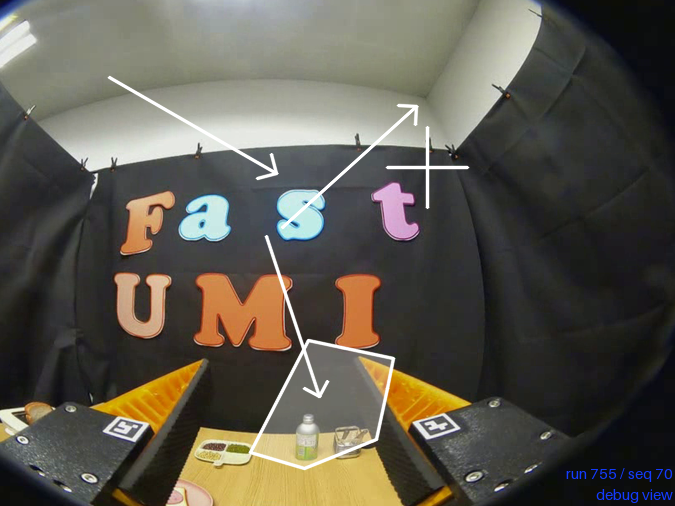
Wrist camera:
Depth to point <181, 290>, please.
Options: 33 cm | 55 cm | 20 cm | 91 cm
91 cm

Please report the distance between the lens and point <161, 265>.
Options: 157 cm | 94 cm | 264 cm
94 cm

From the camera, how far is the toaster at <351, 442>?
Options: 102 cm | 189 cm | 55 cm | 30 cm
55 cm

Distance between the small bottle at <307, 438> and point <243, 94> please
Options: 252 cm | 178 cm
252 cm

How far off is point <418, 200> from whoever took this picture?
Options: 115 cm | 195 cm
115 cm

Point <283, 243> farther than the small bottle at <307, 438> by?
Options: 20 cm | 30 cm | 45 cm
45 cm

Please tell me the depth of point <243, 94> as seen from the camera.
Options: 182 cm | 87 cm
182 cm

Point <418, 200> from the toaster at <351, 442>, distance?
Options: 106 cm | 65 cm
106 cm

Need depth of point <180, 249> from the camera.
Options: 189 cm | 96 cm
96 cm

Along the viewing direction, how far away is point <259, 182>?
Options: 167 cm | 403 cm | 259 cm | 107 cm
107 cm

